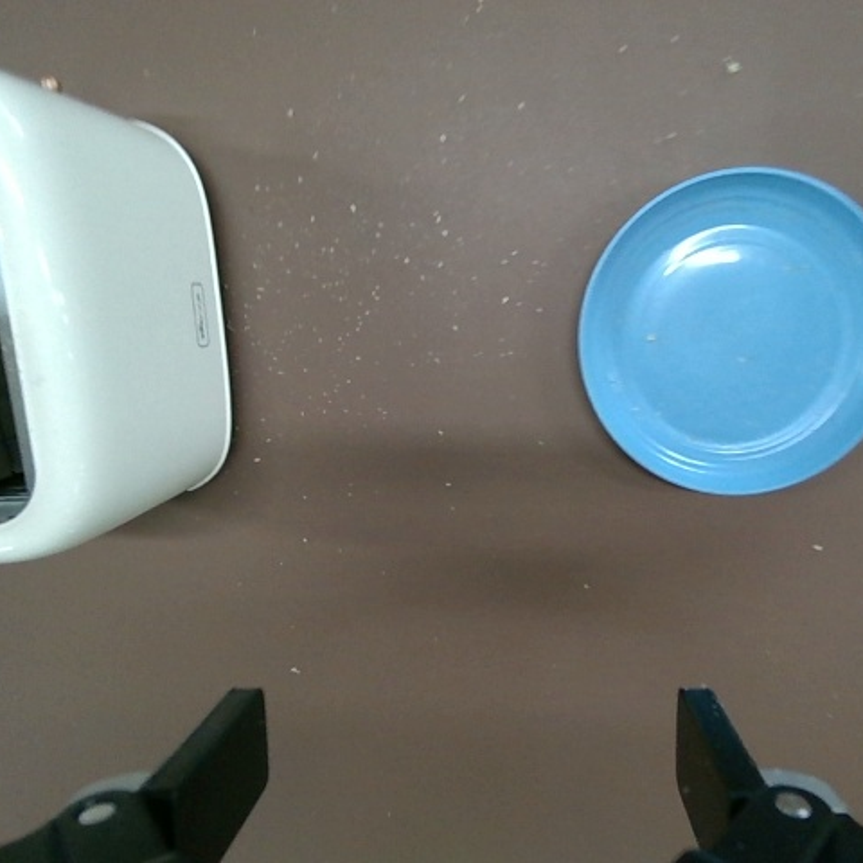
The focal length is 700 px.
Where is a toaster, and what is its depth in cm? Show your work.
Location: (83, 324)
Endpoints: (85, 105), (85, 540)
Apparent size = 540 - 105 = 435 px
Physical size ≈ 20.7 cm
Distance = focal length * physical size / apparent size = 700 * 20.7 / 435 = 33.3 cm
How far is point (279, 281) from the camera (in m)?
0.446
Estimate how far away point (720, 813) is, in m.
0.116
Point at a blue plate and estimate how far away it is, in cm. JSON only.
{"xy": [747, 328], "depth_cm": 43.8}
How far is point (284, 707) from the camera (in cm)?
51.1
